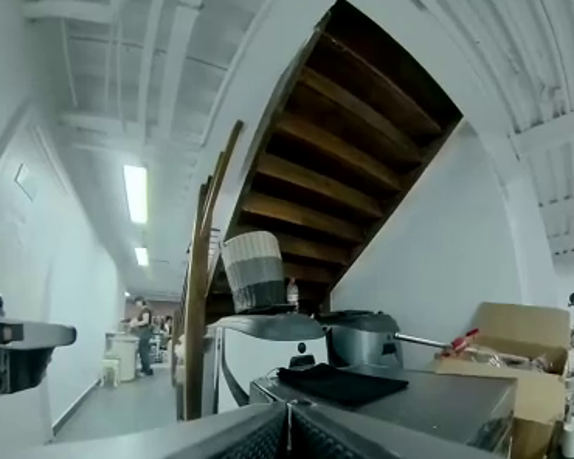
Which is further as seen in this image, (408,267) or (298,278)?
(298,278)

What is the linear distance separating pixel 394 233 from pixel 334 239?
531 millimetres

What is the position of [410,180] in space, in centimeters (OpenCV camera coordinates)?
(100.5, -43.6, 183.8)

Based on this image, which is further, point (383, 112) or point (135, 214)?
point (135, 214)

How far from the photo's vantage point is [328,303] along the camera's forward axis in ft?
7.652

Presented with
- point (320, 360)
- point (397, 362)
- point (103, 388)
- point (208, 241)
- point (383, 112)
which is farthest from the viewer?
point (103, 388)

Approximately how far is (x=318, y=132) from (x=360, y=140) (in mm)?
330

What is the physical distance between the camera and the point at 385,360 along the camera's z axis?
1282mm

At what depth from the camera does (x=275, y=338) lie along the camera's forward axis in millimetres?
952

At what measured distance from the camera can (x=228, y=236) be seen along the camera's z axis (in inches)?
64.00

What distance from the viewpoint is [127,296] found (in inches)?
141.90

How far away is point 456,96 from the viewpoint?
129.7cm

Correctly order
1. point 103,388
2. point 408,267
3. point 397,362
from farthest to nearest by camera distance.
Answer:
point 103,388 → point 408,267 → point 397,362

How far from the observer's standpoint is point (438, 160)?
5.677 ft

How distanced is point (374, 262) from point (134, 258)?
397.8 cm

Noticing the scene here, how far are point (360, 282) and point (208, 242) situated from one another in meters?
1.450

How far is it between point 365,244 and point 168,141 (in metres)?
1.854

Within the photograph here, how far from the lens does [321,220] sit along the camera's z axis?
73.90 inches

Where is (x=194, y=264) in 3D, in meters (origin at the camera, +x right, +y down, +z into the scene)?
(-0.806, 0.283, 1.954)

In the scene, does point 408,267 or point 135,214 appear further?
point 135,214

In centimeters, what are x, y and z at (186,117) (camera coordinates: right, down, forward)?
(-76.4, -89.9, 174.6)

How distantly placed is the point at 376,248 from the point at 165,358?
13.272ft

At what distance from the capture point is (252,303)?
1.220m
